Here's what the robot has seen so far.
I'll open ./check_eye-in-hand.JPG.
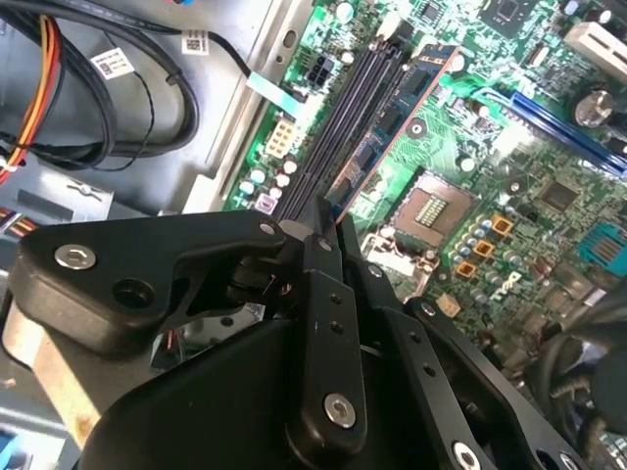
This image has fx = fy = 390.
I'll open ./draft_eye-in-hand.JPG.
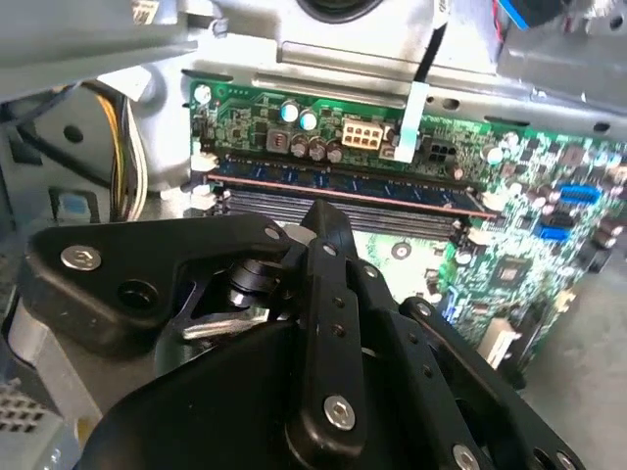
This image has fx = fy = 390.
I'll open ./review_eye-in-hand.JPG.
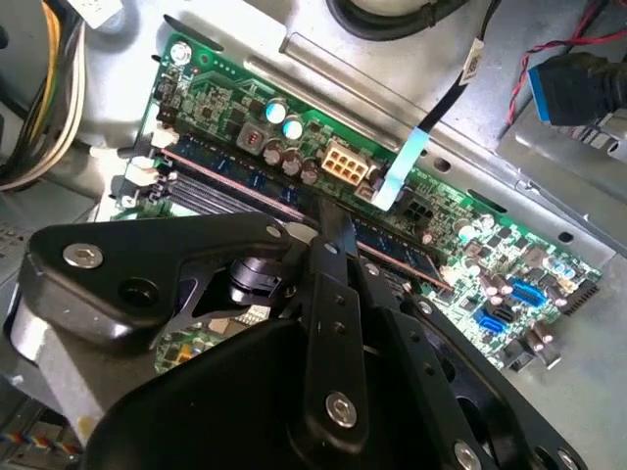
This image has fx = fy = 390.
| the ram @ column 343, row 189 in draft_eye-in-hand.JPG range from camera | 18 cm |
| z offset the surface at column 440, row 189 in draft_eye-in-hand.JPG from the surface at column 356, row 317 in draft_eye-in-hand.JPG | 11 cm |
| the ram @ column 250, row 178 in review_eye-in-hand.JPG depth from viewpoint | 17 cm |
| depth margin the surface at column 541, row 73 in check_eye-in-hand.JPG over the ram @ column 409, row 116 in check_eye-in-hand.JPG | 7 cm |
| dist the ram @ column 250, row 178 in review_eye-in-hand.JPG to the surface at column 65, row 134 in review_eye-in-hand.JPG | 8 cm |
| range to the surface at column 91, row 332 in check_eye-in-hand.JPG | 6 cm |
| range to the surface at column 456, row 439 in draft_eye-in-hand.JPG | 7 cm |
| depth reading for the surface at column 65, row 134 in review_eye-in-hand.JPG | 17 cm |
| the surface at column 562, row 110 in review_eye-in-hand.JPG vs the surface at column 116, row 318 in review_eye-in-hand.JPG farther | the surface at column 562, row 110 in review_eye-in-hand.JPG |
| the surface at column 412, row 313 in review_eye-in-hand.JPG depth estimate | 11 cm |
